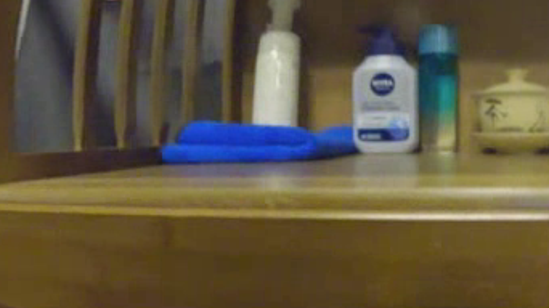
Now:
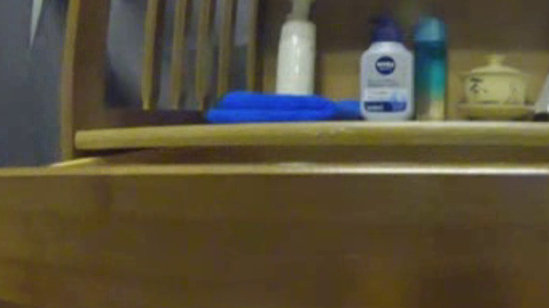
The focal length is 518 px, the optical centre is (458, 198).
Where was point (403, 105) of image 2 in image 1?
[406, 132]
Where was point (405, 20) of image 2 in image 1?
[405, 28]
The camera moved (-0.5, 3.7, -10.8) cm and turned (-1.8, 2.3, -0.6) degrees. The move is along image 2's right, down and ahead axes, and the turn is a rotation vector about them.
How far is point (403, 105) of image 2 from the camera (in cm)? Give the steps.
Same point in image 1: (406, 132)
Lens distortion: too large to triangulate
Depth by eye ≈ 58.1 cm
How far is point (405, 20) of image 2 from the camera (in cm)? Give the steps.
Same point in image 1: (405, 28)
Lens distortion: too large to triangulate
Depth by eye ≈ 60.2 cm
